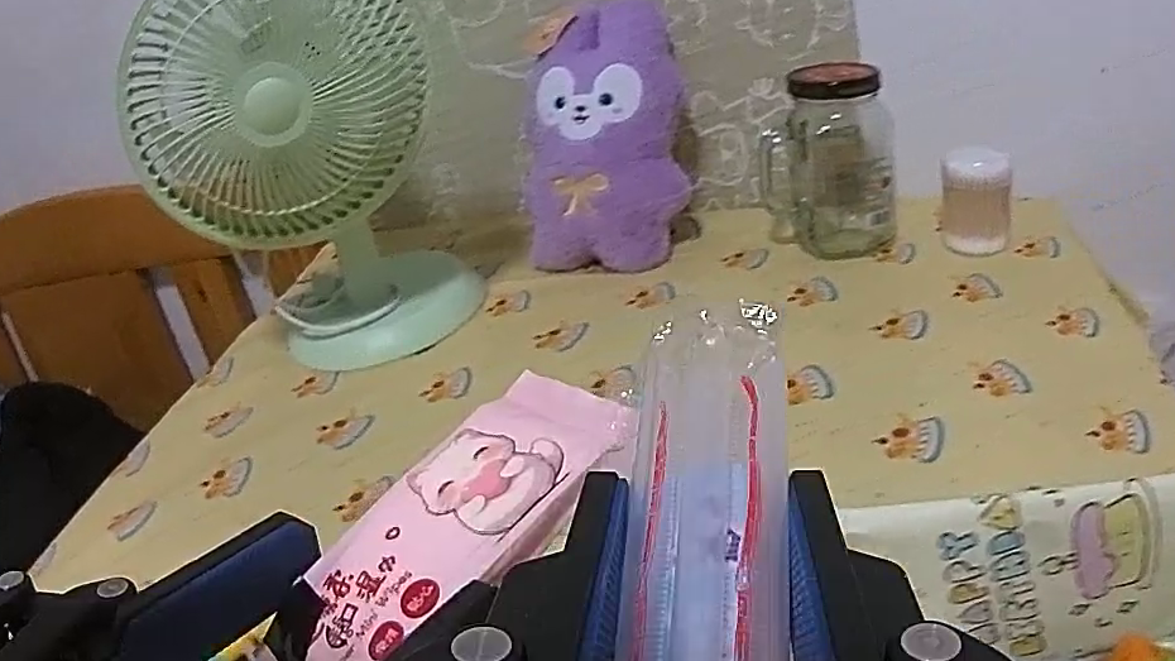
Q1. From this photo, how wide is the purple plush toy at column 604, row 191?
(A) 31 mm
(B) 122 mm
(C) 62 mm
A1. (B) 122 mm

Q2. How far is the small cup at column 976, row 214 from where the picture was taken?
(A) 573 mm
(B) 1197 mm
A2. (A) 573 mm

Q3. Where along the depth axis is the green desk fan at column 274, row 77, counting from the camera?
(A) 242 mm
(B) 405 mm
A3. (B) 405 mm

